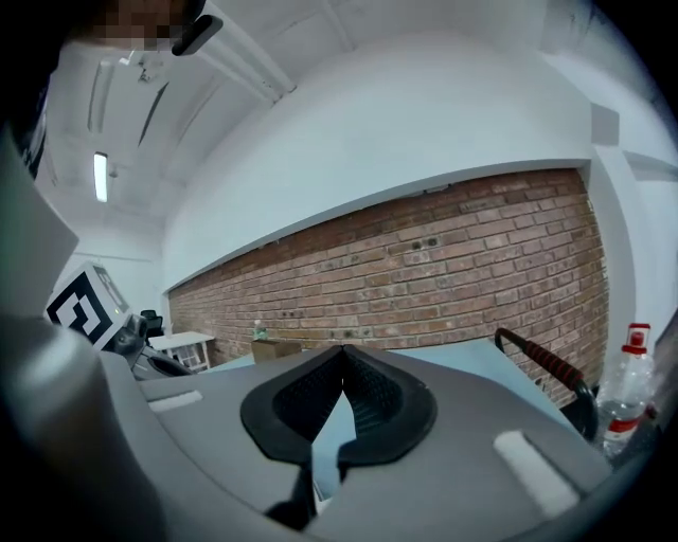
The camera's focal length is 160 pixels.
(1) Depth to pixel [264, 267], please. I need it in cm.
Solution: About 100.7 centimeters.
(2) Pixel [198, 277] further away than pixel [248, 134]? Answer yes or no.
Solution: Yes.
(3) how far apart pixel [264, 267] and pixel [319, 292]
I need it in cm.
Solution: About 46.1 centimeters.
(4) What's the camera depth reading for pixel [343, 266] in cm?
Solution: About 77.4 centimeters.
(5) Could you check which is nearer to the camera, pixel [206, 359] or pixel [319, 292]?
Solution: Pixel [319, 292].
